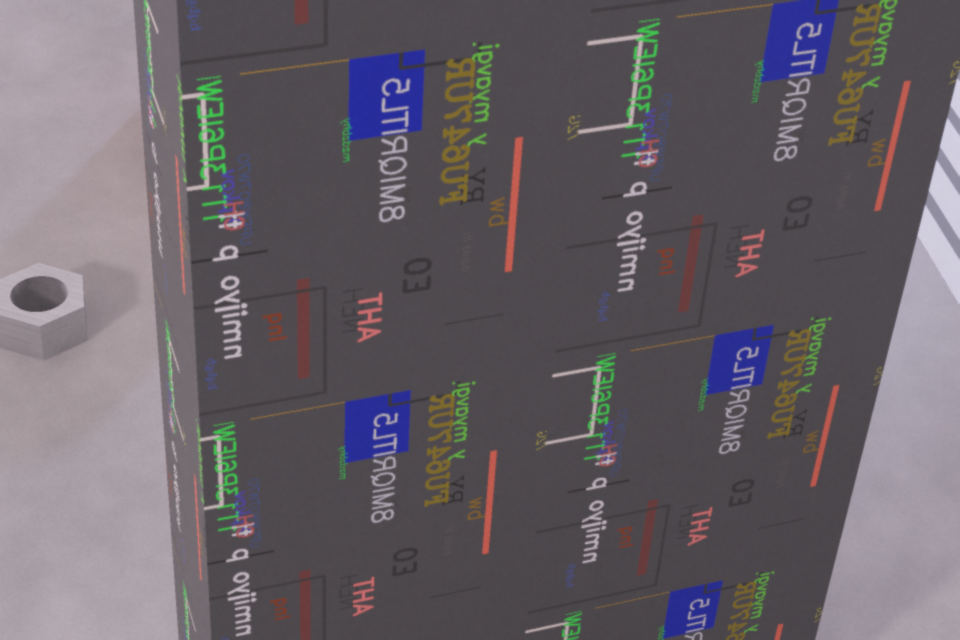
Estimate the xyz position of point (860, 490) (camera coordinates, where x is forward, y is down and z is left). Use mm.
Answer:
(686, 60, -135)

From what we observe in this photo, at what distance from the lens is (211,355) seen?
444mm

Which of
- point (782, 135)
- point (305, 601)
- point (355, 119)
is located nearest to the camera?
point (355, 119)

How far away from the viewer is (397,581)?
515mm

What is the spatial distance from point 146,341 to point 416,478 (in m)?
0.26

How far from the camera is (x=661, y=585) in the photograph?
55.3 centimetres

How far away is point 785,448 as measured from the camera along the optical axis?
0.53 metres

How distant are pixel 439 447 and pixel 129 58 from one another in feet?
1.43

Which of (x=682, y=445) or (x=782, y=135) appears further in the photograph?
(x=682, y=445)

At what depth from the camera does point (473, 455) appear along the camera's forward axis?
0.49 metres

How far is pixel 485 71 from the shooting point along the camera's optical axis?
0.42m

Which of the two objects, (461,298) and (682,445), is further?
(682,445)

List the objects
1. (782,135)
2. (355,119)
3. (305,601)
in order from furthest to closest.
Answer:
(305,601), (782,135), (355,119)

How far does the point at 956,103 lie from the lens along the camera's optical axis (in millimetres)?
2278

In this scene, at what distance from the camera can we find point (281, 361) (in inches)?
17.80

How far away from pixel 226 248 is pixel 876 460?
1.126ft

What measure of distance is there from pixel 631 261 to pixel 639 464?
72mm

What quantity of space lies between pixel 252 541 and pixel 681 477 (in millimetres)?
119

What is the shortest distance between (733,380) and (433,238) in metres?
0.11

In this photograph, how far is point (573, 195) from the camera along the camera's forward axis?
17.63 inches

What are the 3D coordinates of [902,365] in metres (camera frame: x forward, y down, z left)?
(0.739, 0.017, -0.161)

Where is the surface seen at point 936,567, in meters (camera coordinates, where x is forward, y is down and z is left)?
(0.660, 0.084, -0.155)
